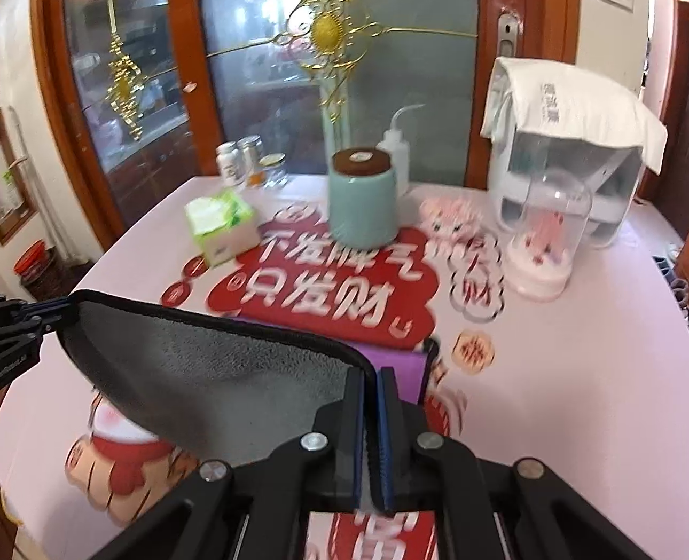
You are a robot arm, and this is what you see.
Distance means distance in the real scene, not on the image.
The spot at (296, 146) lies at a distance from the spot at (588, 414) of about 773 millimeters.
Looking at the spot at (296, 146) and the spot at (583, 269), the one further back is the spot at (296, 146).
The z-distance from the camera to the spot at (289, 481) is 62 millimeters.
In this image, the depth of the spot at (330, 107) is roughly 649 millimeters.
The distance between the camera and the spot at (146, 248) comes out to 590 millimeters.
The real-world distance between the spot at (230, 223) and the spot at (289, 481) is approximately 485 millimeters.
